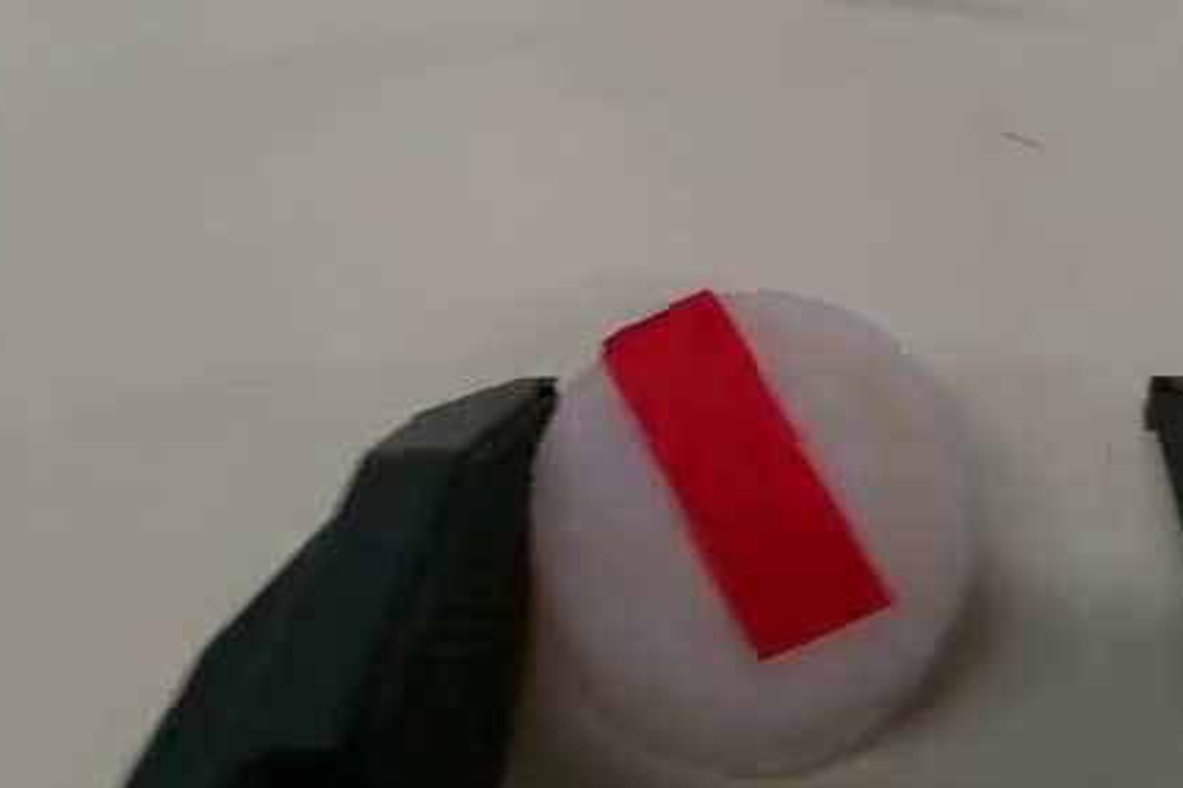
object width the cap:
4 centimetres
the cap depth estimate:
8 centimetres
